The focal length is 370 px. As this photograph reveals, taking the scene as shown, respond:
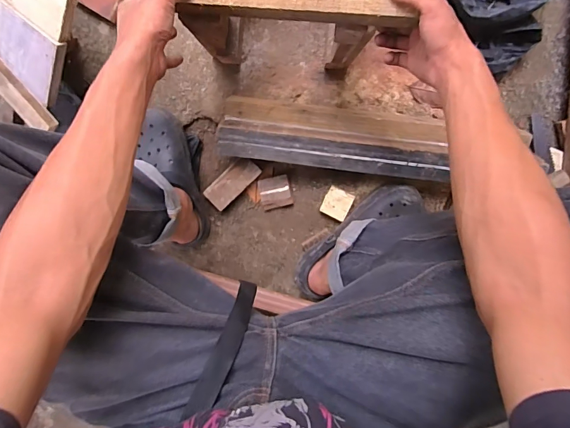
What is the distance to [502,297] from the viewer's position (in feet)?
0.945

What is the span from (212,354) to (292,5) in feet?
1.310

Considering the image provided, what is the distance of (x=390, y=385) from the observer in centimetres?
39.2

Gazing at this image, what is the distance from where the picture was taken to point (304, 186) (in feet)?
2.460

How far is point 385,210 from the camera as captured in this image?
675 mm

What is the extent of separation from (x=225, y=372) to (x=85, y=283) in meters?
0.176

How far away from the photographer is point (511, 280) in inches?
11.32

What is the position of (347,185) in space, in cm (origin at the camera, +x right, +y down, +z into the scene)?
(12.3, -5.9, 74.4)

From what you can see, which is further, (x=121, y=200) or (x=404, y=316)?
(x=404, y=316)

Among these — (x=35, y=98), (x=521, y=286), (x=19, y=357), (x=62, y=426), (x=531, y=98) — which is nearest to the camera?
(x=19, y=357)

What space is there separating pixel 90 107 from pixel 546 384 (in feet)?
1.322

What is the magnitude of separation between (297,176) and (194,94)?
10.20 inches

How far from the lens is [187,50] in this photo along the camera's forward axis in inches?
27.31

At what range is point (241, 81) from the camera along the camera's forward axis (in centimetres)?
70.1

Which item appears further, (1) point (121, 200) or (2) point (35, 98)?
(2) point (35, 98)

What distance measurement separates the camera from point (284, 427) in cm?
29.4

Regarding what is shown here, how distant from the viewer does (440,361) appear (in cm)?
36.6

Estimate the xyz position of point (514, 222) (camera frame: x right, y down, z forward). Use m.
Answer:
(0.178, 0.006, 0.296)

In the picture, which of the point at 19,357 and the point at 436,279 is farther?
the point at 436,279

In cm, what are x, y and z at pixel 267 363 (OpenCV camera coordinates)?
(-1.9, 16.1, 41.7)

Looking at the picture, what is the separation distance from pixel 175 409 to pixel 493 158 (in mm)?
384

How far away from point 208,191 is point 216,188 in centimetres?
1.7

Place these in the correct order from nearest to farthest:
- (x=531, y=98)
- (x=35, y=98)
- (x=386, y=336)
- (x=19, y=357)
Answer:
1. (x=19, y=357)
2. (x=386, y=336)
3. (x=35, y=98)
4. (x=531, y=98)
